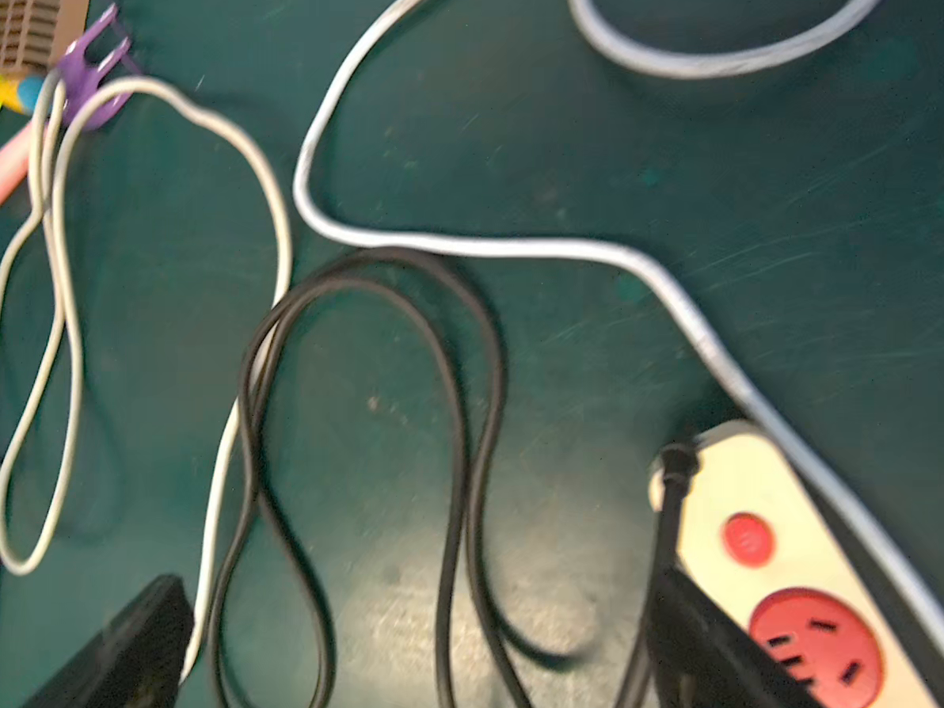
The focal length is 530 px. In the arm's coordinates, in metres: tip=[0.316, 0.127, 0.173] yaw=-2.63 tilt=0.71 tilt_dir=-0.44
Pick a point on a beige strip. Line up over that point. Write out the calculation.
Beige strip: at (798, 575)
Spot straight below the gripper: (571, 464)
Gap right in the image ≈ 0.078 m
Gap up in the image ≈ -0.023 m
Image right, in the arm's axes = (cos(yaw), sin(yaw)) = (cos(-2.63), sin(-2.63)) = (-0.872, -0.490)
Image up, in the arm's axes = (-sin(yaw), cos(yaw)) = (0.490, -0.872)
Move = gap right × image right + gap up × image up = 0.078 × (-0.872, -0.490) + (-0.023) × (0.490, -0.872) = (-0.079, -0.018) m
Target = tip + move = (0.316, 0.127) + (-0.079, -0.018) = (0.237, 0.109) m
Distance to move = √((-0.079)² + (-0.018)²) = 0.081 m
Lined up to begin with (within 0.02 m)? 0.081 ≥ 0.02, so no
